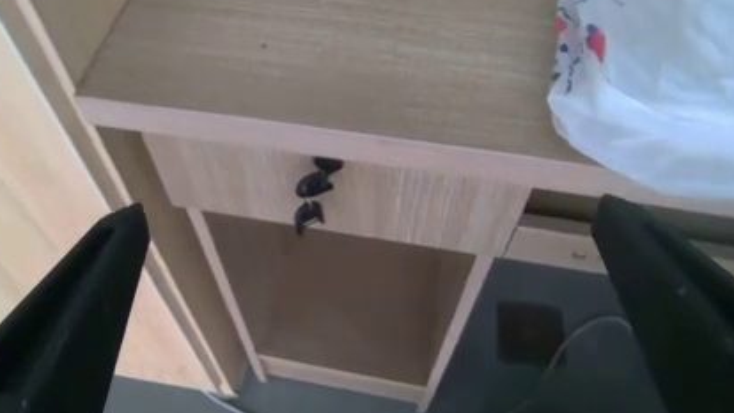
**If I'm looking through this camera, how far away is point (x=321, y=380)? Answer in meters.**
0.879 meters

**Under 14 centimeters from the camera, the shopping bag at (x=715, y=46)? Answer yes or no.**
no

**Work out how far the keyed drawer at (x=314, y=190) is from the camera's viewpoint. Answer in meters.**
0.394 meters

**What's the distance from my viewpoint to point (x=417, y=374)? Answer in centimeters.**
83.0 centimeters

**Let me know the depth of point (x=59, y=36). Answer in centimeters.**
34.3 centimeters

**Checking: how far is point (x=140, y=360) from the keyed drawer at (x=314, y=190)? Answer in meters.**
0.505 meters

